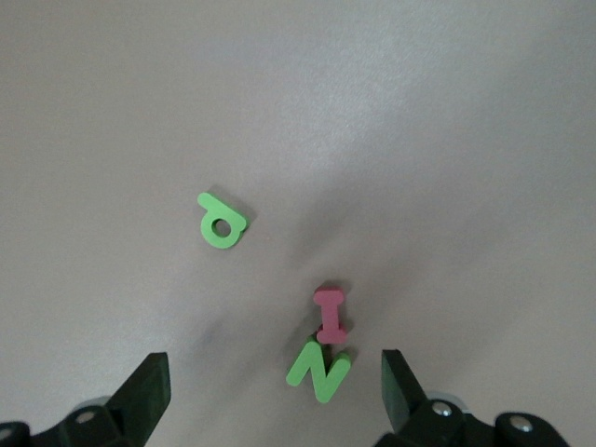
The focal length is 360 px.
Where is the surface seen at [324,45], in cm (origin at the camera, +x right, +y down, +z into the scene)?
(1.3, -9.7, 19.4)

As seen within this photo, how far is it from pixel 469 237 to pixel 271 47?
152 millimetres

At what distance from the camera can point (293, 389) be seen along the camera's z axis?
0.222 meters

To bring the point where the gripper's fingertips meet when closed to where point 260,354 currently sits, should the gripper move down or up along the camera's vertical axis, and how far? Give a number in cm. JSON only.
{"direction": "down", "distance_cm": 2.0}

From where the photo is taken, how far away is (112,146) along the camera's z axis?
0.213 meters

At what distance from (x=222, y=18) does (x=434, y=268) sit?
18.3 centimetres

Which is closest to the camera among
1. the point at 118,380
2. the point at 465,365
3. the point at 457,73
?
the point at 457,73

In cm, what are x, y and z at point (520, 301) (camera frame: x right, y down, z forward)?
(12.4, 4.3, 20.2)

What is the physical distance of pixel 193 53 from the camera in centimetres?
20.2

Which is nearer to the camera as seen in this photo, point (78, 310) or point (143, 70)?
point (143, 70)

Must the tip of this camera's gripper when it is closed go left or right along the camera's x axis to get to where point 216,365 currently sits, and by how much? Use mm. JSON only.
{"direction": "left", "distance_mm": 42}

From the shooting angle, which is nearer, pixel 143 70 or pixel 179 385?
pixel 143 70

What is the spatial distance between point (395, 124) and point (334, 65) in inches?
1.80

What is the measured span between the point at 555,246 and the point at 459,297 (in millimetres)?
58

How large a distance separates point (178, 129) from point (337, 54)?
9.9 cm

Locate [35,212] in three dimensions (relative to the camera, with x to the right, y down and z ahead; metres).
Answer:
(-0.166, -0.008, 0.224)

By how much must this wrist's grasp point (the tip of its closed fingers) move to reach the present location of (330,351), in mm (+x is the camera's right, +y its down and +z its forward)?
(29, 17, 53)

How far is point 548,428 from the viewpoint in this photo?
0.307ft

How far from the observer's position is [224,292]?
0.218m

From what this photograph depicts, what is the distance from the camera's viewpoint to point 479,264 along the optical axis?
20.1 cm

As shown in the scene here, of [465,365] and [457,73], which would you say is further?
[465,365]

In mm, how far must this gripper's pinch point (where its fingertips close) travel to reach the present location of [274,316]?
54

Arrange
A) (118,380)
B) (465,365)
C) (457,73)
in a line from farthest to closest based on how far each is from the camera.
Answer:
(118,380) > (465,365) > (457,73)

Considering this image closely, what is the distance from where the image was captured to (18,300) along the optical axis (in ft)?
0.765

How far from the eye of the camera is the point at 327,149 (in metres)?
0.201

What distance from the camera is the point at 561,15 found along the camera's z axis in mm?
181

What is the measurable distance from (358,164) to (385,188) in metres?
0.020
